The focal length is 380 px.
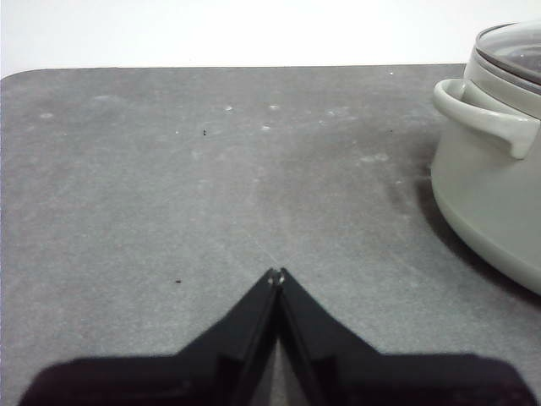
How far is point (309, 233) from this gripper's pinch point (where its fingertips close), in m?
0.187

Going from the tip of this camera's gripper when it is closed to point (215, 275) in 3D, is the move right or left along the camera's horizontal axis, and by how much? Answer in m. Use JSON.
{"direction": "left", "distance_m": 0.044}

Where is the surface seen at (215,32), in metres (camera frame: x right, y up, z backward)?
(-0.105, 0.296, -0.667)

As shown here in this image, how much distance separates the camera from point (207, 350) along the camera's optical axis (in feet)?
0.259

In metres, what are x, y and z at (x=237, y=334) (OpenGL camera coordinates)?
(-0.009, -0.029, -0.086)

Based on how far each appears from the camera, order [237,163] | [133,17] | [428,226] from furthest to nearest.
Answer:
1. [133,17]
2. [237,163]
3. [428,226]

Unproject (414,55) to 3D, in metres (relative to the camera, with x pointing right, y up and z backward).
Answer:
(0.257, 0.277, -0.720)

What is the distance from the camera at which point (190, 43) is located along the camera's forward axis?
2.214 ft

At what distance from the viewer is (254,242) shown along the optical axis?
30.7 cm

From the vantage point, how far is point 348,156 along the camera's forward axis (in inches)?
16.85

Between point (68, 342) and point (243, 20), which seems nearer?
point (68, 342)

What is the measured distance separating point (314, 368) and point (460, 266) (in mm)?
256

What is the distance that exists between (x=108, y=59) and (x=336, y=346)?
0.729 meters

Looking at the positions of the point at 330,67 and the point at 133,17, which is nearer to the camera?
the point at 133,17

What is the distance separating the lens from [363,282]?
274 millimetres

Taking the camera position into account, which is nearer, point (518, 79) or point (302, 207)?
point (518, 79)

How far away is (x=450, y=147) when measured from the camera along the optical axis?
291mm

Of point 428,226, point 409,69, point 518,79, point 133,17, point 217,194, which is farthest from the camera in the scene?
point 409,69

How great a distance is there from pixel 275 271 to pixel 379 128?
0.401 m

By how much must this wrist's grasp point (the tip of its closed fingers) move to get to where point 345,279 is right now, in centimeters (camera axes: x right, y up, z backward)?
(4.9, -2.8, -14.4)

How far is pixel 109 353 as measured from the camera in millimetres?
224

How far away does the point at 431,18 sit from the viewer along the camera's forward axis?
684mm

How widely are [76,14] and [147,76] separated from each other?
0.488 feet

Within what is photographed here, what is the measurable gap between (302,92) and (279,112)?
8.9 cm

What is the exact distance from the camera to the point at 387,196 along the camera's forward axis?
364mm

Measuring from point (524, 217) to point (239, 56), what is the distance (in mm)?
579

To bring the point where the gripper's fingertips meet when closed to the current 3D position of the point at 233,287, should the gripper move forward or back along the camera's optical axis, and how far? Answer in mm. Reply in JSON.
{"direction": "forward", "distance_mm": 135}
